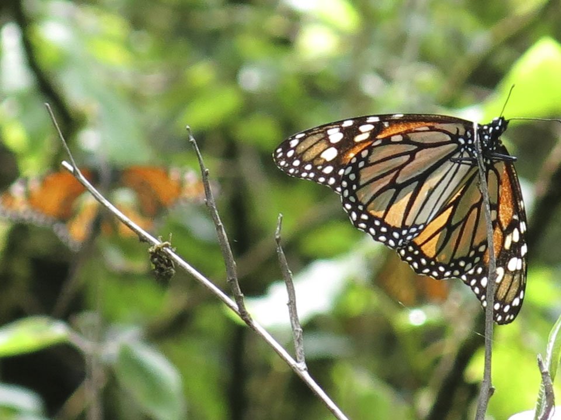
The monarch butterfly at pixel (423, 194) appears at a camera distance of 0.24m.
